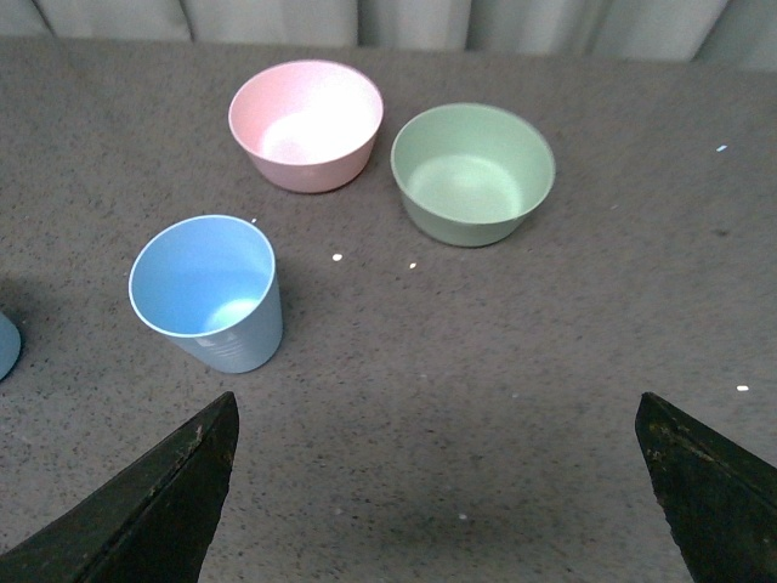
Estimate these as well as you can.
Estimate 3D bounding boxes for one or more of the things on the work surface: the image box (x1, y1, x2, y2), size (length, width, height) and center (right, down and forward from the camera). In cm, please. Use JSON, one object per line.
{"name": "blue plastic cup", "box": [129, 215, 283, 373], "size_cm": [7.6, 7.6, 8.1], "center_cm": [-9.9, 0.9, 29.2]}
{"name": "green bowl", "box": [391, 103, 555, 247], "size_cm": [11.5, 11.5, 4.6], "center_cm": [6.2, -8.4, 37.2]}

